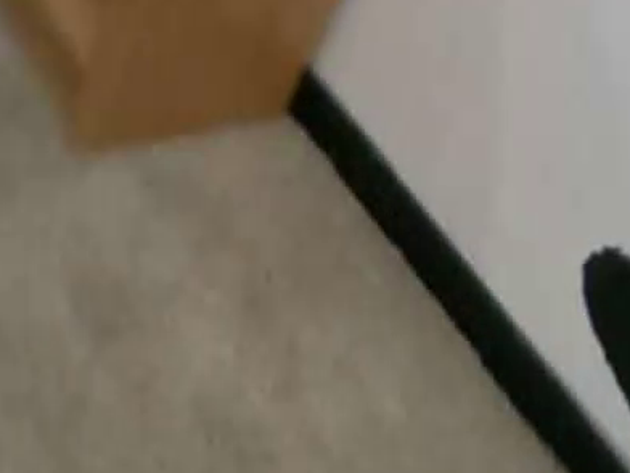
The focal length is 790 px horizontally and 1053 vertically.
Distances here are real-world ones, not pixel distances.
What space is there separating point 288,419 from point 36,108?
1.062 feet

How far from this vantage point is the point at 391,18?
84.5 centimetres

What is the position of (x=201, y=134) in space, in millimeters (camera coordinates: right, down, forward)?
(-122, -81, 822)

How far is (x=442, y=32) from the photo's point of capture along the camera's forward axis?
2.674ft

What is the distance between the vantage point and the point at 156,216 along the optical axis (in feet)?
2.339

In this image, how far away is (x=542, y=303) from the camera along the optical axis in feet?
2.586

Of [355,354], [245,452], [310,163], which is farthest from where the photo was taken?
[310,163]

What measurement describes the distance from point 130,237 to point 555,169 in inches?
15.66

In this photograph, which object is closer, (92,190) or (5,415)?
(5,415)

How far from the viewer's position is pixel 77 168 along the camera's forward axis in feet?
2.279

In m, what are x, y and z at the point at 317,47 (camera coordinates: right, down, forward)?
(-0.001, -0.160, 0.898)

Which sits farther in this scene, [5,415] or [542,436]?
[542,436]

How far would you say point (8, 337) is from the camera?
0.542 m

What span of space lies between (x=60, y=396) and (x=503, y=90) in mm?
478

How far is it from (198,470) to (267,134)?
1.309 ft

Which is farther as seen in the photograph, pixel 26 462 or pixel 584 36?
pixel 584 36

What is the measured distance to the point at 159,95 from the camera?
29.33 inches

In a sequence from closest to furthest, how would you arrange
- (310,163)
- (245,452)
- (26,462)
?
(26,462) → (245,452) → (310,163)

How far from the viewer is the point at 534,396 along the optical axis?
2.615 feet

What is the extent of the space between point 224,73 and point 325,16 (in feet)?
0.466

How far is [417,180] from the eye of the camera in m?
0.848

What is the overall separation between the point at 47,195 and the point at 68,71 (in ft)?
0.301

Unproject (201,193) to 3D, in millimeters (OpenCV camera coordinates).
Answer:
(-114, -31, 768)
